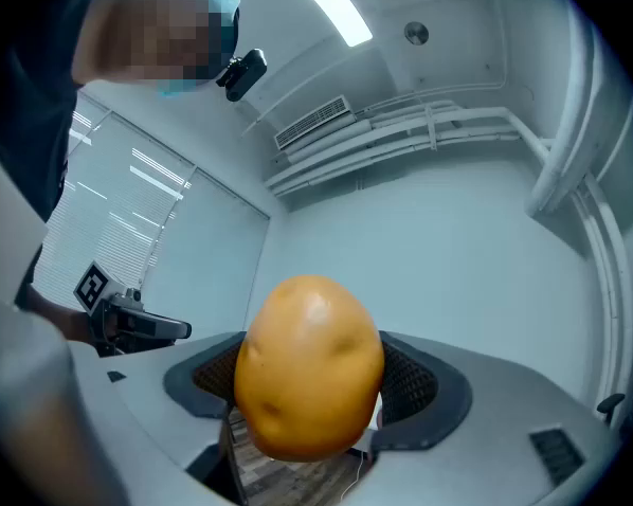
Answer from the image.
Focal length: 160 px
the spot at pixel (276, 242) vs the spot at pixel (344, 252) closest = spot at pixel (344, 252)
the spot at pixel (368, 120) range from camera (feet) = 4.1
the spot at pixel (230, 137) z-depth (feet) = 5.4
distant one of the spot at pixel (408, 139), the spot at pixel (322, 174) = spot at pixel (322, 174)
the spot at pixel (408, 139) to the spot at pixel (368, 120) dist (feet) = 1.4
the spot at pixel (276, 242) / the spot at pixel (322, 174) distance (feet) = 3.5
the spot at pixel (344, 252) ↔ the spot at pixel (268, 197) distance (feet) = 4.4
